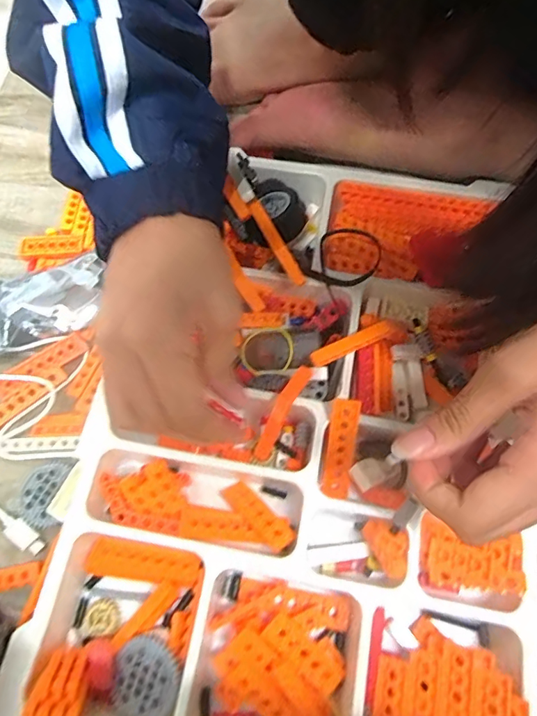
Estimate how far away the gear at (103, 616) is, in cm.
27.5
